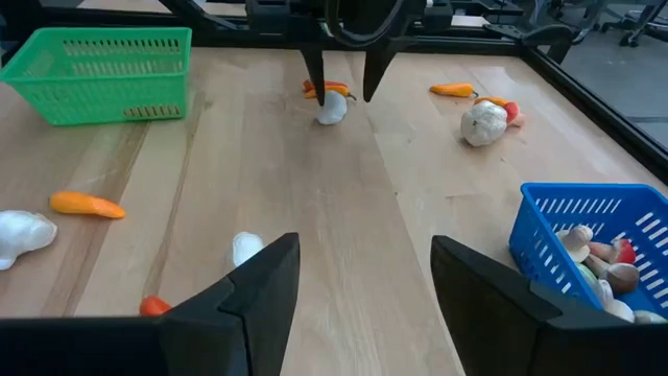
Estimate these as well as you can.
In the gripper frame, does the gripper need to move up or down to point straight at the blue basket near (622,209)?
down
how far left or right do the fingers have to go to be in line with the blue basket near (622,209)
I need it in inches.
right: 8.6
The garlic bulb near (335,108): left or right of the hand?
left
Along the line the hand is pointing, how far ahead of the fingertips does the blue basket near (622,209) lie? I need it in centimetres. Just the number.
14.9
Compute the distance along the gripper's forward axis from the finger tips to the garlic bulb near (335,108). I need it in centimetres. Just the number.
27.0
